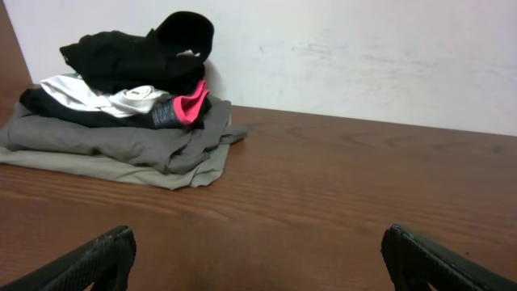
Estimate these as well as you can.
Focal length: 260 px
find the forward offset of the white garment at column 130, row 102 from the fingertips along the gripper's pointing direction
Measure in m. 0.294 m.
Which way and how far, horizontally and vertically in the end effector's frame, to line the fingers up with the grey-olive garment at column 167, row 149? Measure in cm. Left 12.0 cm, down 8.1 cm.
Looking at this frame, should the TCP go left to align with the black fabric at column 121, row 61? Yes.
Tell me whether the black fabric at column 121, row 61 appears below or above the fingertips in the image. Above.
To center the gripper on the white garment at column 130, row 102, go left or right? Left.
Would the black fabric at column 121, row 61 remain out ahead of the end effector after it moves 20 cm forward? Yes.
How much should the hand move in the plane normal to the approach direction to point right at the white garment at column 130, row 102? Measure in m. Left 0.188 m, down 0.037 m.
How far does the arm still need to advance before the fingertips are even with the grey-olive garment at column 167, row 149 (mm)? 229 mm.
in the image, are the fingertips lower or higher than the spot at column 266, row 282 Higher.
